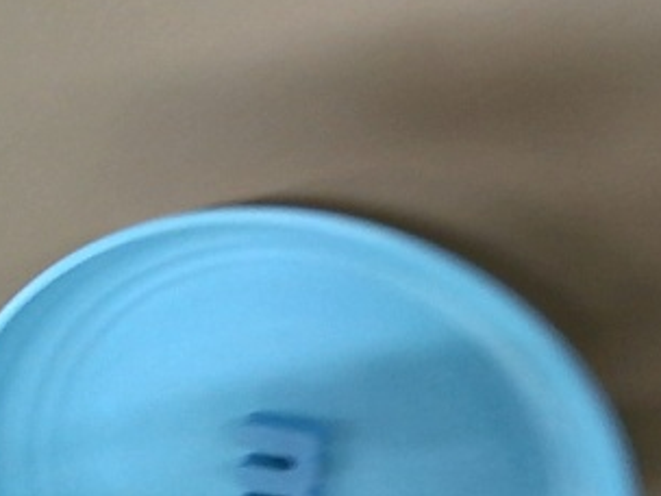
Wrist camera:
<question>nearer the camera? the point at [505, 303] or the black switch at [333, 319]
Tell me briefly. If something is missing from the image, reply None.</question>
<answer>None</answer>
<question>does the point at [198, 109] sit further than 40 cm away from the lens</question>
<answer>no</answer>
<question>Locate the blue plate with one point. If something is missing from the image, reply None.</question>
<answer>[70, 397]</answer>
